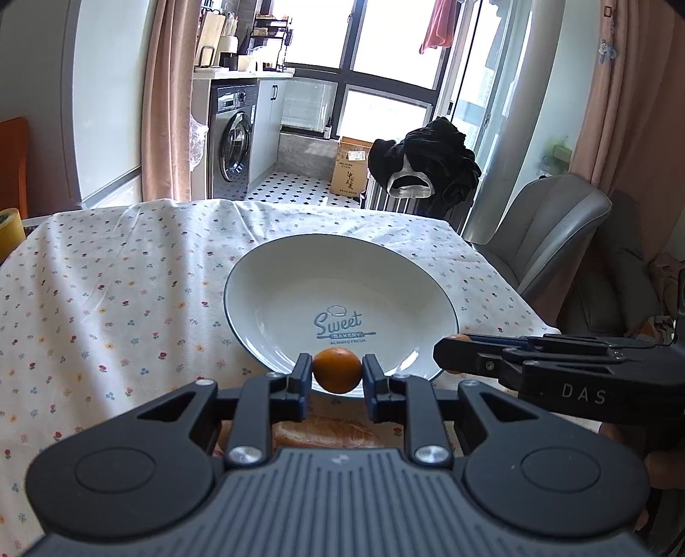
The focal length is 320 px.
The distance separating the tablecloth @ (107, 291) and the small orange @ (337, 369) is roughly 27.4 cm.
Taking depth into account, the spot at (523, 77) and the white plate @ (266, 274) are 127.9 cm apart.
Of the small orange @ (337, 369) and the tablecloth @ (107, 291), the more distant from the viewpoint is the tablecloth.
